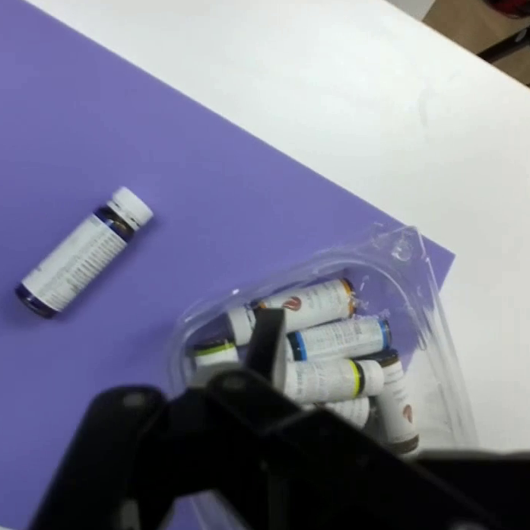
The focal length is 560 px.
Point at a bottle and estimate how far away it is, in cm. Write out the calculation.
Location: (99, 237)
Opposite edges: (29, 308), (138, 198)
Size in pixels = √((138 − 29)² + (308 − 198)²) = 155 px
True size ≈ 7.8 cm
Depth = focal length × true size / size in pixels = 560 × 7.8 / 155 = 28.2 cm
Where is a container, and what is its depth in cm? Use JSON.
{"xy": [383, 264], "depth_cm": 37.5}
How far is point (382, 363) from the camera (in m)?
0.35
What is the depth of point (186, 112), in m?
0.33
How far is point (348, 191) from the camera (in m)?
0.36
